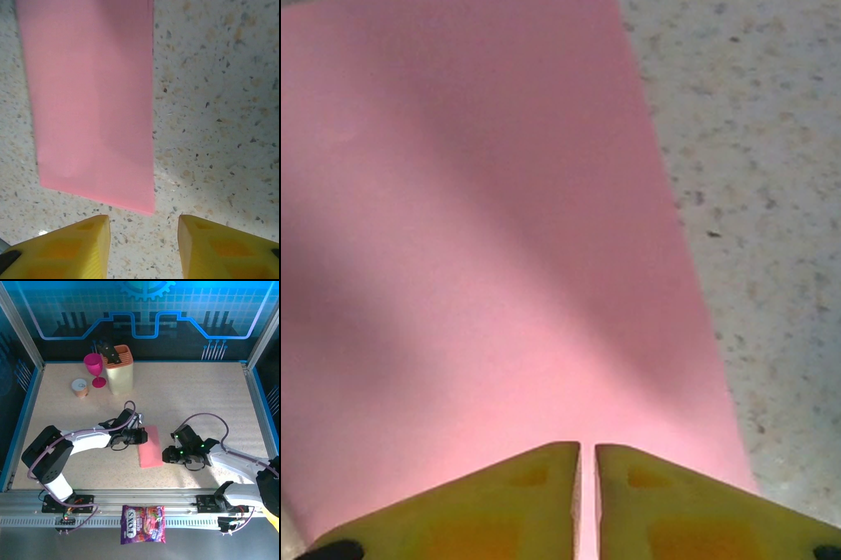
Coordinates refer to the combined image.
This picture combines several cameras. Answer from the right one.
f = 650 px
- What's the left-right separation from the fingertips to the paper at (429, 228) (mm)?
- left 30 mm
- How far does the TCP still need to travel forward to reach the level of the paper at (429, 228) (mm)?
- 41 mm
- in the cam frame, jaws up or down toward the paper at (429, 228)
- up
